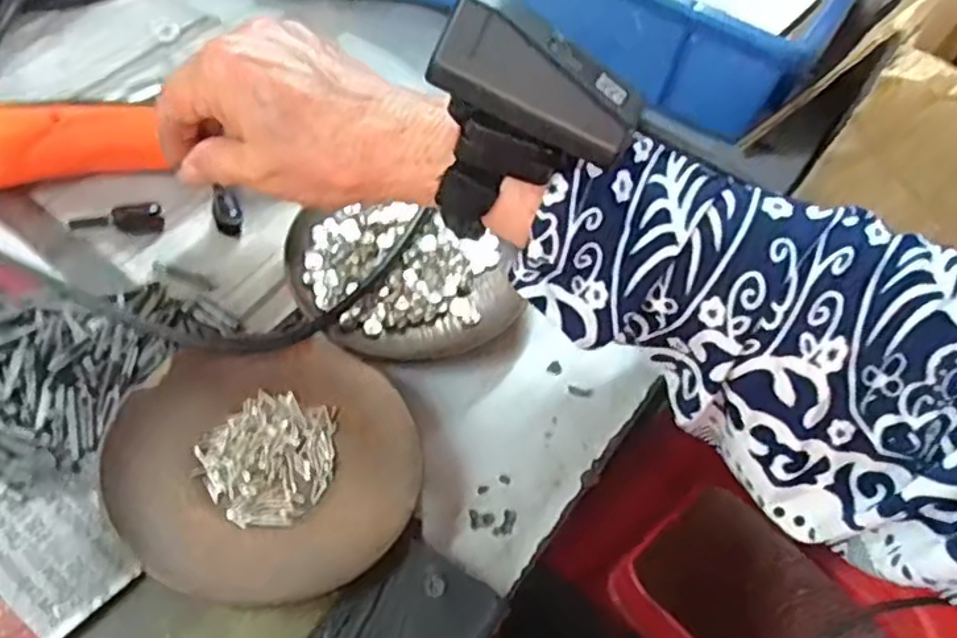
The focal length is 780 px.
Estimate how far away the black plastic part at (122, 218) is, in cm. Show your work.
Opposite edges: (69, 220), (165, 220)
True size ≈ 4.6 cm
Apparent size = 165 - 69 = 96 px
Depth = focal length * true size / apparent size = 780 * 4.6 / 96 = 37.4 cm
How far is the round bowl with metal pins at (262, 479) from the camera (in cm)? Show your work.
Opposite edges: (97, 473), (423, 473)
True size ≈ 12.4 cm
Apparent size = 423 - 97 = 326 px
Depth = focal length * true size / apparent size = 780 * 12.4 / 326 = 29.7 cm
